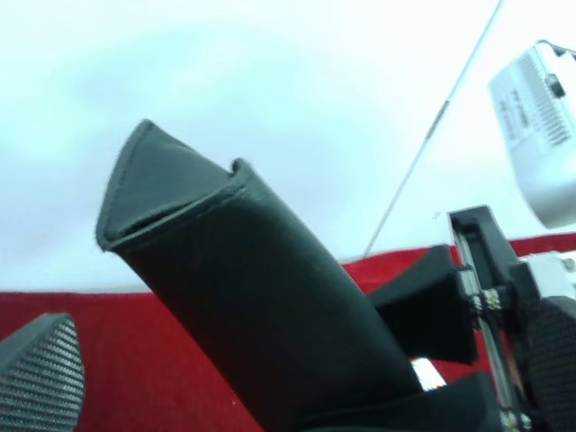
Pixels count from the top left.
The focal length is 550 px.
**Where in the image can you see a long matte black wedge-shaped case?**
x=261, y=297

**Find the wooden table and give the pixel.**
No wooden table in view.

